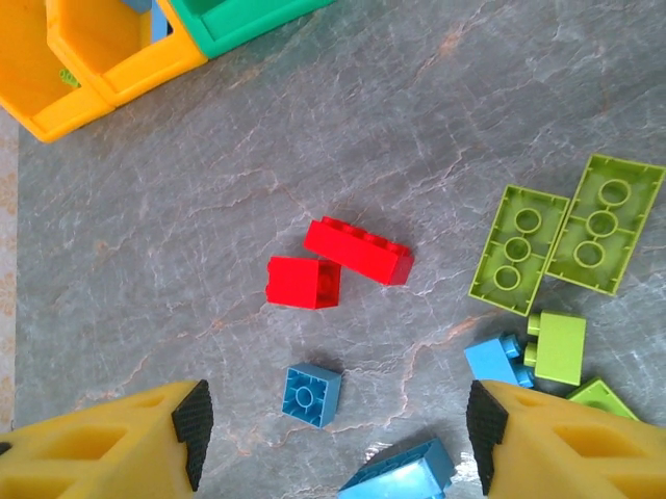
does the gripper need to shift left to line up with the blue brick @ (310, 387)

yes

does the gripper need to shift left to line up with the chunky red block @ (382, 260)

no

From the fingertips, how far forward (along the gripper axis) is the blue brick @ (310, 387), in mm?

roughly 131 millimeters

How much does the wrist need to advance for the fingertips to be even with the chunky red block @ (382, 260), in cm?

roughly 14 centimeters

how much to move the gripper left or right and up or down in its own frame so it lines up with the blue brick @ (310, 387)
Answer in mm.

left by 18 millimeters and down by 128 millimeters

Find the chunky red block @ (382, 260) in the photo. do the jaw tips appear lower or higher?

lower

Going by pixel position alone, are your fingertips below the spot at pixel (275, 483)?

no

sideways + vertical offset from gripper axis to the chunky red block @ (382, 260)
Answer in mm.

right by 26 millimeters and down by 39 millimeters

